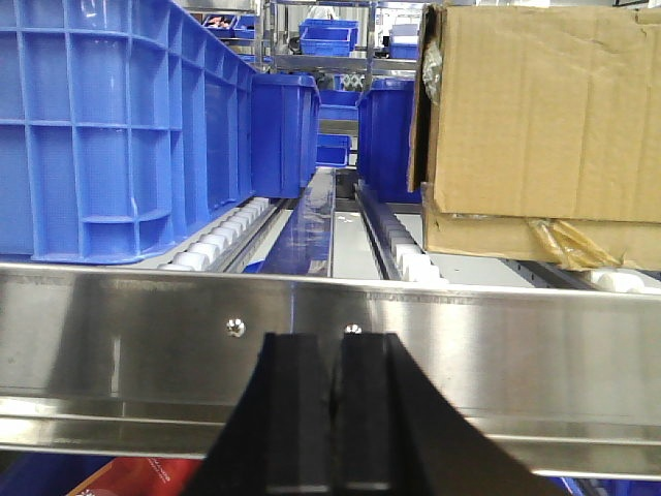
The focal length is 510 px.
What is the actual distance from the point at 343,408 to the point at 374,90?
0.679 m

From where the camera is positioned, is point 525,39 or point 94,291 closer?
point 94,291

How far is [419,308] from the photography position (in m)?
0.245

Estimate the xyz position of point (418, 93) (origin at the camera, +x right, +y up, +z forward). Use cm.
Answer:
(7.9, 11.9, 43.4)

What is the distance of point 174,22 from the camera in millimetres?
355

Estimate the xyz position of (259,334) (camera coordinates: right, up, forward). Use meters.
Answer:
(-0.031, -0.047, 0.245)

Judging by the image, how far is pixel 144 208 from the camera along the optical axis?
33.5 centimetres

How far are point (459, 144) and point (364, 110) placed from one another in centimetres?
55.8

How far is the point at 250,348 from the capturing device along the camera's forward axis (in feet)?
0.803

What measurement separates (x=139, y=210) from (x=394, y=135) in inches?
18.52

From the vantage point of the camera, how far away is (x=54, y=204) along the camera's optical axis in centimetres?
30.6

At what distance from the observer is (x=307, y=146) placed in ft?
2.743

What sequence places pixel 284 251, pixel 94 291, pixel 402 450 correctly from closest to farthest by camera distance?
1. pixel 402 450
2. pixel 94 291
3. pixel 284 251

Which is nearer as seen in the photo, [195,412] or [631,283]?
[195,412]

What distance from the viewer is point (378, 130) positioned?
729mm

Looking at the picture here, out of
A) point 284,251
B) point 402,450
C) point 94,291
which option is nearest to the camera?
point 402,450

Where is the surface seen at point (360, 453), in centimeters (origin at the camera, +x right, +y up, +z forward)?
(0.5, -3.3, 7.8)

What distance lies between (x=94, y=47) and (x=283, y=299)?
0.582 feet

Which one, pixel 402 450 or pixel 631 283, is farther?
pixel 631 283

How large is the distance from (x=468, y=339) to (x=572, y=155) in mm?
221

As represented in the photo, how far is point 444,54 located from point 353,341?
1.103ft

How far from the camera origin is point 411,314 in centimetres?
24.5

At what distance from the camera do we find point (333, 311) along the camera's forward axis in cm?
24.5
